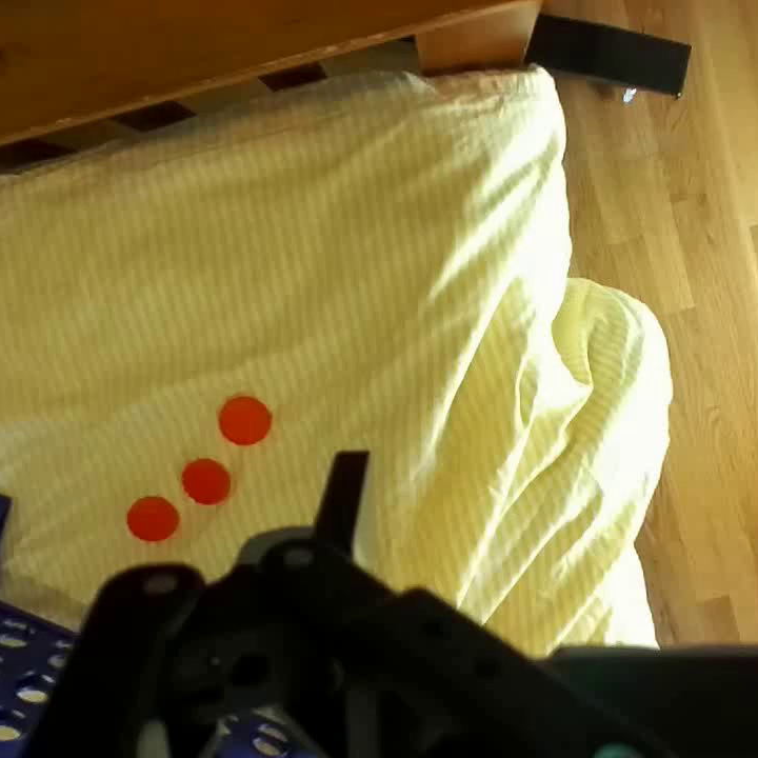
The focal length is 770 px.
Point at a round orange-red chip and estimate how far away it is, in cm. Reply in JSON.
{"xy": [152, 517], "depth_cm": 51.6}
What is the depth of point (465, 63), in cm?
51.4
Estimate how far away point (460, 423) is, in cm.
48.4
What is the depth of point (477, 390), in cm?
48.7
